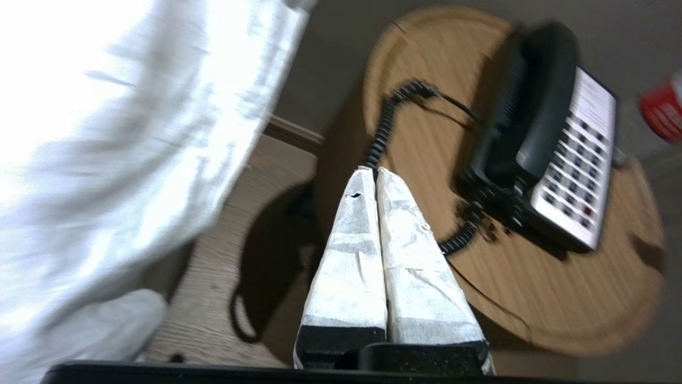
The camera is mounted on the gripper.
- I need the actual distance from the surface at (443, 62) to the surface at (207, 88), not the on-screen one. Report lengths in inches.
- 10.3 inches
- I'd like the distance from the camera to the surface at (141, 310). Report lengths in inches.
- 9.4 inches
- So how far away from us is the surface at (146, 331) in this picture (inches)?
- 9.7 inches
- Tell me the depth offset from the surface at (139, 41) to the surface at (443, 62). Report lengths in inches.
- 8.5 inches
